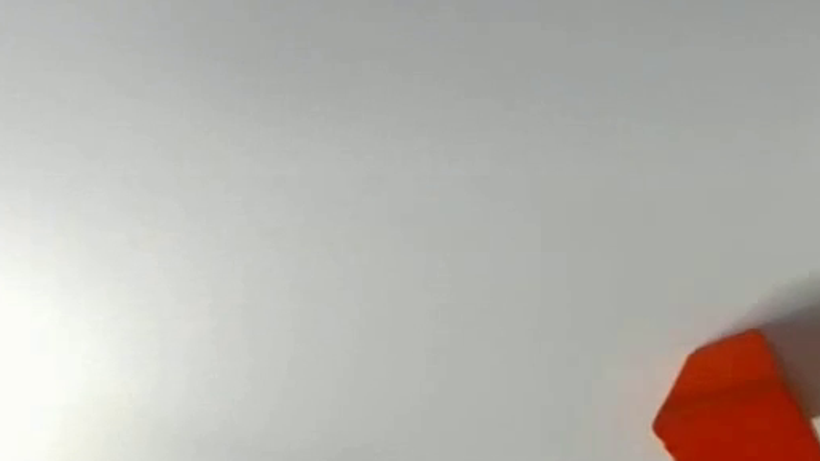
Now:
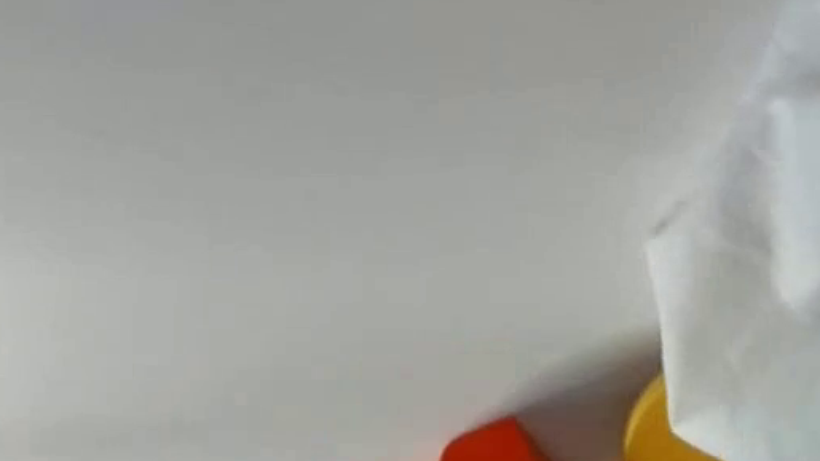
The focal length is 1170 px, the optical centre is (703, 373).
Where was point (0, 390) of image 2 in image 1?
[294, 258]
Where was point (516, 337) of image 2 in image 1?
[768, 243]
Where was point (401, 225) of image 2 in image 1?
[671, 113]
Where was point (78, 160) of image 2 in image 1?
[388, 28]
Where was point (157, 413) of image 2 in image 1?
[425, 295]
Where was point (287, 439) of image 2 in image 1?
[540, 333]
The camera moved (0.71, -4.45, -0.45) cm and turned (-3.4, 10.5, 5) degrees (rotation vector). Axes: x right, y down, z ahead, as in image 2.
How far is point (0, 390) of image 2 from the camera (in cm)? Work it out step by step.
Match in image 1: (294, 258)
Lens distortion: small
With the camera's turn undone = (294, 258) rotated by (3.4, -10.5, -5) degrees = (17, 224)
Shift in y = 224 - 390 = -166 px
Pixels from centre = 224 - 373 = -149 px
Depth = (focal length * move down - pixels from centre * move ahead) / shift = (1170 * (-4.45) - (-149) * (-0.45)) / (-166) = (-5206.5 - 67.05) / (-166) = -5273.55 / (-166) = 31.8 cm
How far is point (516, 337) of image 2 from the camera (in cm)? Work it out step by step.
Match in image 1: (768, 243)
Lens distortion: small
With the camera's turn undone = (768, 243) rotated by (3.4, -10.5, -5) degrees = (538, 175)
Shift in y = 175 - 337 = -162 px
Pixels from centre = 175 - 373 = -198 px
Depth = (focal length * move down - pixels from centre * move ahead) / shift = (1170 * (-4.45) - (-198) * (-0.45)) / (-162) = (-5206.5 - 89.1) / (-162) = -5295.6 / (-162) = 32.7 cm
